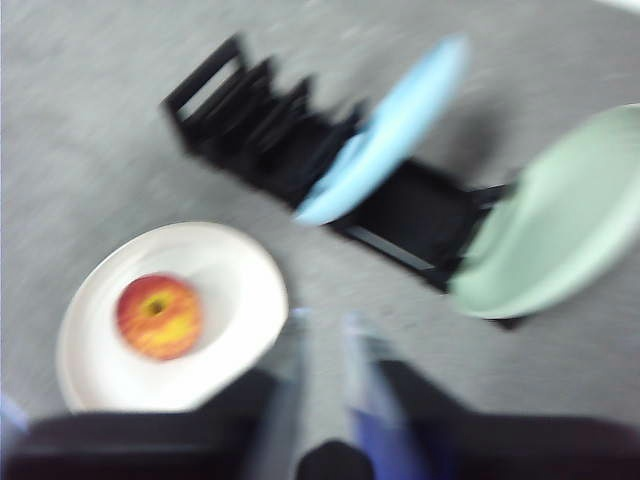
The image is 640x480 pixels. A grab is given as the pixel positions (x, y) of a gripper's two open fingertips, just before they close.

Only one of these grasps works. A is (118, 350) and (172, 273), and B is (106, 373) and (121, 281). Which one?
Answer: A

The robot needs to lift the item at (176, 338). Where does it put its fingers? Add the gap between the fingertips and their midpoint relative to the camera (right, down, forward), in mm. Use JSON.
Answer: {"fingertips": [[126, 362], [199, 280]], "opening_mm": 89, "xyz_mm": [-142, 71, 393]}

